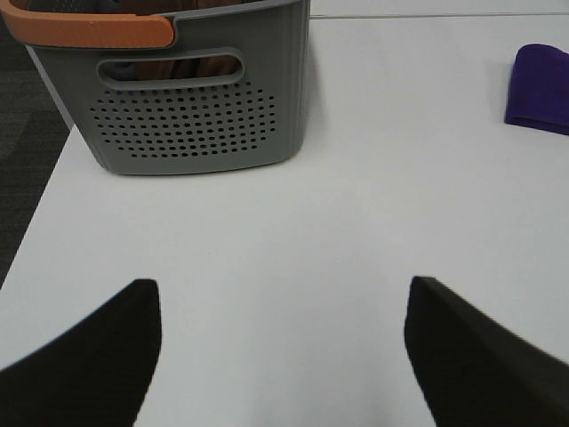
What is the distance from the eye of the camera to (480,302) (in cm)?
38.3

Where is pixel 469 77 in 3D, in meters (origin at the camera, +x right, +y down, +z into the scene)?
(0.247, -0.153, 0.584)

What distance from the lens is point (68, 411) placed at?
0.071 m

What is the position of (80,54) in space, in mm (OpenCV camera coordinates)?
(-160, -110, 350)

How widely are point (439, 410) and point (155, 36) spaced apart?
1.024 feet

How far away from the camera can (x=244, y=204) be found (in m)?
0.455

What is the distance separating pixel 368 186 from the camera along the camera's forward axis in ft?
1.534

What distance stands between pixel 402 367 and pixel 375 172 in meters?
0.208

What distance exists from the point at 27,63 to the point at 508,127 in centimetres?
208.3

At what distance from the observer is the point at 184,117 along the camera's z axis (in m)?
0.412

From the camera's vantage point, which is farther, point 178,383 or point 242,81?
point 242,81

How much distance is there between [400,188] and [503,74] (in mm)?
258

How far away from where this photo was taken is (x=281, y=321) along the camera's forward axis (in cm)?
37.4

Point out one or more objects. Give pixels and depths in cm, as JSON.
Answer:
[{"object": "dark floor", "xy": [28, 133], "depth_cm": 167.9}]

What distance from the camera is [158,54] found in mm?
348

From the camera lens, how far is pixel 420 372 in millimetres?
112

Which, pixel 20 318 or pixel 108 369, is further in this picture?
pixel 20 318

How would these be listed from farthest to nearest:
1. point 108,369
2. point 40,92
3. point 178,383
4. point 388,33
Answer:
point 40,92
point 388,33
point 178,383
point 108,369
